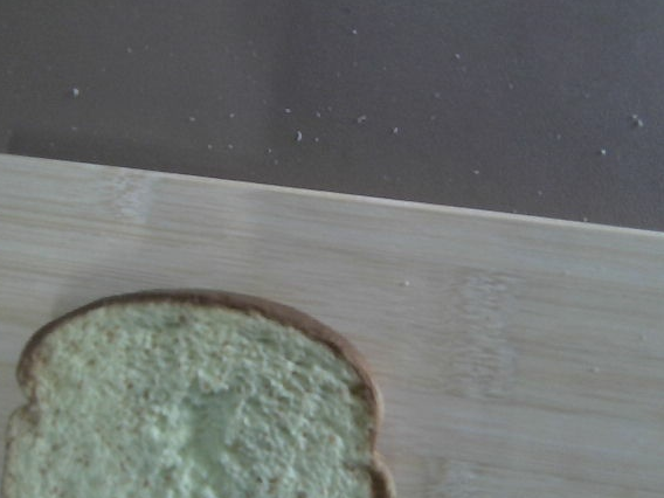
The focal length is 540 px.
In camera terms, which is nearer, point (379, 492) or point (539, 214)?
point (379, 492)

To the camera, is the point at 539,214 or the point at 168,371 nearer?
the point at 168,371

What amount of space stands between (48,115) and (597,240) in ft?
0.61

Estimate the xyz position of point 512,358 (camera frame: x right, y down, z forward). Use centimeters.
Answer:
(5.4, 3.3, 16.3)

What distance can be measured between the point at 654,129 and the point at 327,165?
4.08 inches

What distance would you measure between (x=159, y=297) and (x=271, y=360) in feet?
0.12

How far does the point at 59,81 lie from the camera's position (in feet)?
0.61

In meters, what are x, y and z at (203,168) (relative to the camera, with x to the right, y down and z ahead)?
(-0.044, -0.027, 0.183)

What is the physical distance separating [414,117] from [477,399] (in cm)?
9.1

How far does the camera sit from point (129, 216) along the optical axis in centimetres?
17.2

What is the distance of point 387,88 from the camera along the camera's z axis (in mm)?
178

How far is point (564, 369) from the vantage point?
16.1 cm

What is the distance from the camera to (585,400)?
161 mm

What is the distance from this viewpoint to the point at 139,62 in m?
0.18

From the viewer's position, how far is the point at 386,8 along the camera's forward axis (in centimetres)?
17.8

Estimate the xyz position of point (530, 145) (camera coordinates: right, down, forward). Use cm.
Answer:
(6.4, -3.3, 17.5)

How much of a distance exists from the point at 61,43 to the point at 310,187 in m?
0.10

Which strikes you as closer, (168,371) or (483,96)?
(168,371)

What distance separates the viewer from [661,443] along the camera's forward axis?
6.29 inches

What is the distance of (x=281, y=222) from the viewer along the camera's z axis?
168 millimetres

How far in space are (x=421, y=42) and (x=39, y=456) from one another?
17.3 centimetres
